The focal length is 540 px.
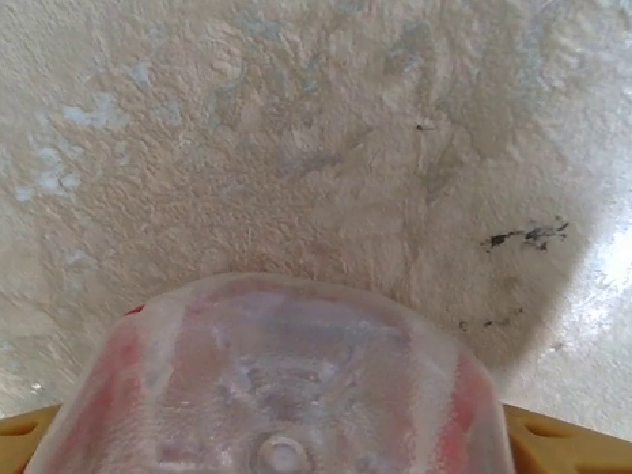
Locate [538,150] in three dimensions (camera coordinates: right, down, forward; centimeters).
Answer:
(3.0, -1.2, 7.4)

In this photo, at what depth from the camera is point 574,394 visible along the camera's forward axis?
0.099 meters

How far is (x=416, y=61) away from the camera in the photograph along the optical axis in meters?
0.069

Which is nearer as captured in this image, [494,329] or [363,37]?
[363,37]

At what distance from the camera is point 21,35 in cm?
7.1

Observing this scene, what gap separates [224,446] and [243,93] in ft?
0.149

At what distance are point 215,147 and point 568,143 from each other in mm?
48

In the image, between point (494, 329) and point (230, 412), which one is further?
point (494, 329)

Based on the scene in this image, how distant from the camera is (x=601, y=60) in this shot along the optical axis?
67mm

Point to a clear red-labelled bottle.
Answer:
[280,443]

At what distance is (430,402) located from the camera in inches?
2.67

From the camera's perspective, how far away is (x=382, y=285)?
0.292 ft

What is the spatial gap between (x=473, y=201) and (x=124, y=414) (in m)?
0.055

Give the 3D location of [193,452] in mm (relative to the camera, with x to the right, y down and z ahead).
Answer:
(-14, 25, 60)

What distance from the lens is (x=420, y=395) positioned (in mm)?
68

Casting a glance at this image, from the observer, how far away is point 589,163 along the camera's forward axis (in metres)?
0.074

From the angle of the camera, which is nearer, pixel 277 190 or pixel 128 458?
pixel 128 458
